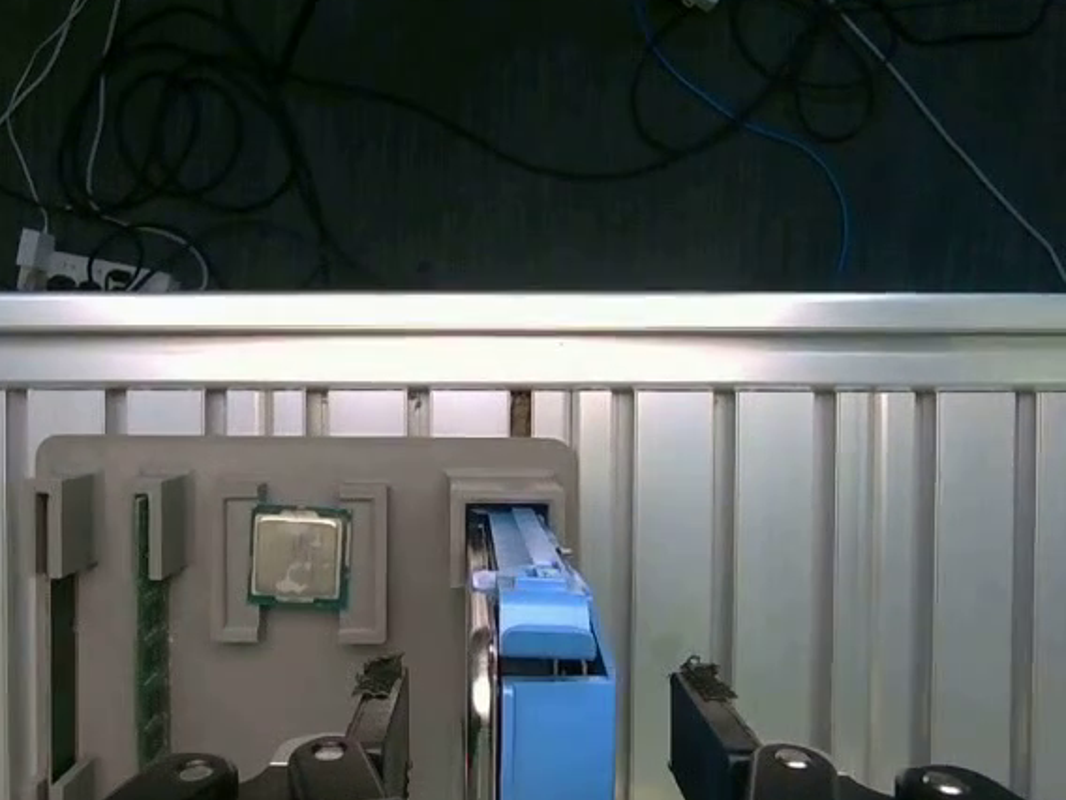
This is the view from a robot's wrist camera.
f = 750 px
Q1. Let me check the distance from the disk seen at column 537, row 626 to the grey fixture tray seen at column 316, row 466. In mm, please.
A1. Estimated: 163 millimeters.

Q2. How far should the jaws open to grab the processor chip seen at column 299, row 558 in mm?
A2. About 36 millimeters across.

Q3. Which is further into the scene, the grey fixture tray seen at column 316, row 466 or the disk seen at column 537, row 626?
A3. It would be the grey fixture tray.

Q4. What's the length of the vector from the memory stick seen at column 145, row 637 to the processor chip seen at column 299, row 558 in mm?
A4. Straight line: 60 millimeters.

